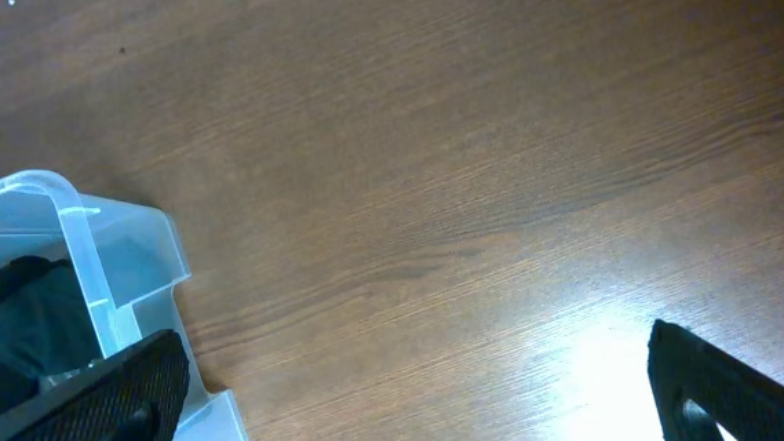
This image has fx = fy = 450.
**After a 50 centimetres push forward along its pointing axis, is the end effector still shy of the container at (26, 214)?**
No.

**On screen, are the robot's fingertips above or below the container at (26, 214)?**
Below.

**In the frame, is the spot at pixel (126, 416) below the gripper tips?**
Yes.

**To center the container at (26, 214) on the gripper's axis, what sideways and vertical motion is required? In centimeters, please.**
26 left, 7 down

